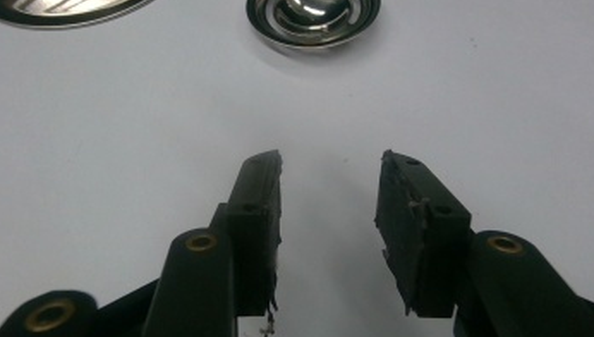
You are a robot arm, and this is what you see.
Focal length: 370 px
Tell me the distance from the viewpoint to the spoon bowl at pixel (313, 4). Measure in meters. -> 0.205m.
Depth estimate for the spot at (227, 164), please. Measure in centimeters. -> 17.2cm.
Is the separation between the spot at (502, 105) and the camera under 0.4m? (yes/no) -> Yes.
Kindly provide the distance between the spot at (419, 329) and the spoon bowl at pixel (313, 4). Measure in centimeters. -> 16.8cm.
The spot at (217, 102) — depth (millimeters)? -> 189mm.
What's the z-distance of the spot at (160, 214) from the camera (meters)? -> 0.161m.
